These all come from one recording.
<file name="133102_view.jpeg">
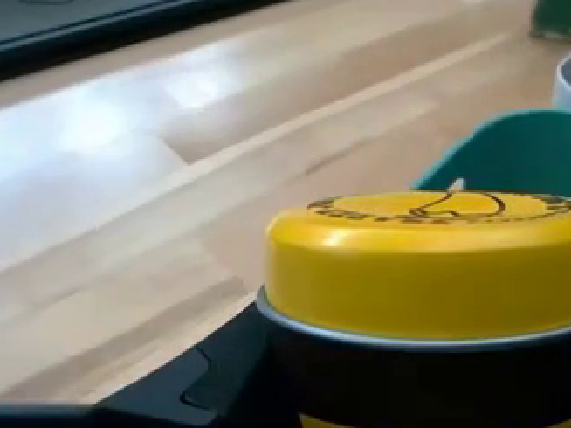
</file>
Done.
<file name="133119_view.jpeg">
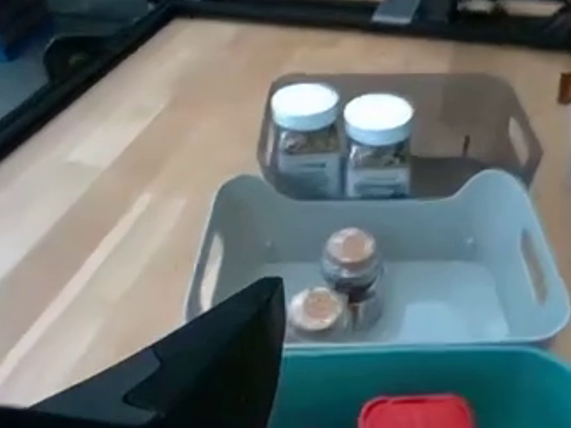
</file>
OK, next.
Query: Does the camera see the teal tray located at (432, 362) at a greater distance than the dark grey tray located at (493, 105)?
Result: nope
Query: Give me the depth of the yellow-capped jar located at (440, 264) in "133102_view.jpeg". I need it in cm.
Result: about 6.2 cm
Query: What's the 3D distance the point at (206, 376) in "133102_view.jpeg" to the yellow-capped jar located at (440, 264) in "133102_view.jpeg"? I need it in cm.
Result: about 3.0 cm
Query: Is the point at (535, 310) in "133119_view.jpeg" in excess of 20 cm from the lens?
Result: yep
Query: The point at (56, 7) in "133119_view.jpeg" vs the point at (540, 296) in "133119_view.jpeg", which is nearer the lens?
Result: the point at (540, 296) in "133119_view.jpeg"
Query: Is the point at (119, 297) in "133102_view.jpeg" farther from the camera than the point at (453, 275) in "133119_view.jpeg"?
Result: nope
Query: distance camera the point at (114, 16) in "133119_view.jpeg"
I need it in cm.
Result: about 313.8 cm
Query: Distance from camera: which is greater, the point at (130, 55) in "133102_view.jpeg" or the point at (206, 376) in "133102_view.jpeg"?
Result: the point at (130, 55) in "133102_view.jpeg"
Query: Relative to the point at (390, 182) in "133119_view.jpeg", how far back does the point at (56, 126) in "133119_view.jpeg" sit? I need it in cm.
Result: about 22.0 cm
